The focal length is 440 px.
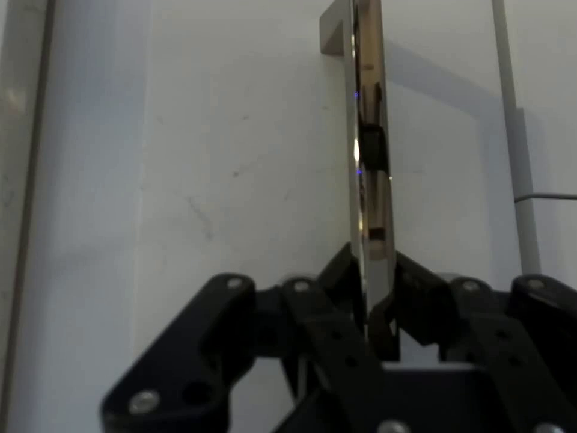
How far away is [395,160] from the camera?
18.3cm

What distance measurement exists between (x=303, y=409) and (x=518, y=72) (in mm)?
192

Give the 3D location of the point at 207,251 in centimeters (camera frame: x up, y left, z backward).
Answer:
(-1.2, 2.9, -15.8)

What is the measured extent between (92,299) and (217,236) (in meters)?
0.051

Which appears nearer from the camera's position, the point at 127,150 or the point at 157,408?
the point at 157,408

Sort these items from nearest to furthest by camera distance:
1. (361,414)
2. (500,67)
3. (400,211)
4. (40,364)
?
(361,414) → (40,364) → (400,211) → (500,67)

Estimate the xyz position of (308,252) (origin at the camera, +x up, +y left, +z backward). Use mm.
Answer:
(-14, -7, -165)

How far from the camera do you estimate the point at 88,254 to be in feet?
0.532

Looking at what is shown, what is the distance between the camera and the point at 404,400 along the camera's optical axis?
0.077m

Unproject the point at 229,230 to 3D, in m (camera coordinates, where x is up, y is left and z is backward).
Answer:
(-0.005, 0.022, -0.161)

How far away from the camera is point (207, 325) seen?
10.6 cm

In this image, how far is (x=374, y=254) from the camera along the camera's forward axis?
0.459 ft

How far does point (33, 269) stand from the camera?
160mm

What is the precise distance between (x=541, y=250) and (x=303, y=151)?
110 mm

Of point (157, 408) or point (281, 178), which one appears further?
point (281, 178)

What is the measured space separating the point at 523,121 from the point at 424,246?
0.081 metres

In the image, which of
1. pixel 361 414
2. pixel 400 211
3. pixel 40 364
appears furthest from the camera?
pixel 400 211

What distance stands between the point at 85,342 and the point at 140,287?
29mm

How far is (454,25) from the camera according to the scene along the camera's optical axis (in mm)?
206

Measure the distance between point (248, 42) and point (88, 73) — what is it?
0.216ft

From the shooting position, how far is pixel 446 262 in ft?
0.581

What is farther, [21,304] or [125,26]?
[125,26]

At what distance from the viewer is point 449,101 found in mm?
196
